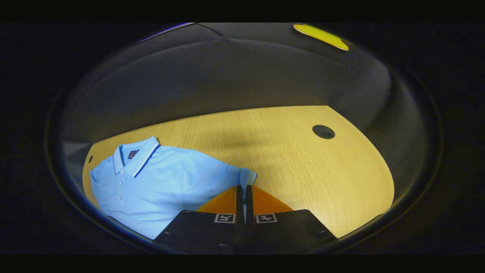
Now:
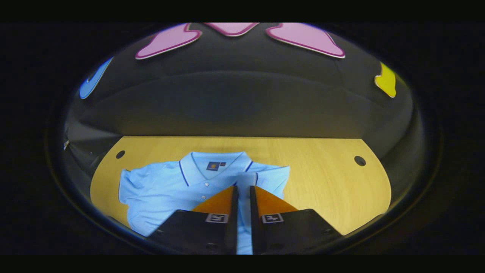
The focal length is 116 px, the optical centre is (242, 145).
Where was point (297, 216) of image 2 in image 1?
on the gripper
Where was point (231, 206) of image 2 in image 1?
on the gripper
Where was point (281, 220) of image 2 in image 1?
on the gripper
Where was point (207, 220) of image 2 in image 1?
on the gripper
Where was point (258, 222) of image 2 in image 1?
on the gripper
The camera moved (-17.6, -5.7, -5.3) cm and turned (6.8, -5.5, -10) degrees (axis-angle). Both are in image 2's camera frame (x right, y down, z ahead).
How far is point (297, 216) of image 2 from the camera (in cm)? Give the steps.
Same point in image 1: it moves with the camera, so can't triangulate
Depth by eye: about 6.0 cm
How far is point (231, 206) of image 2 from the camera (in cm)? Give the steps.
Same point in image 1: it moves with the camera, so can't triangulate
Depth by eye: about 9.1 cm
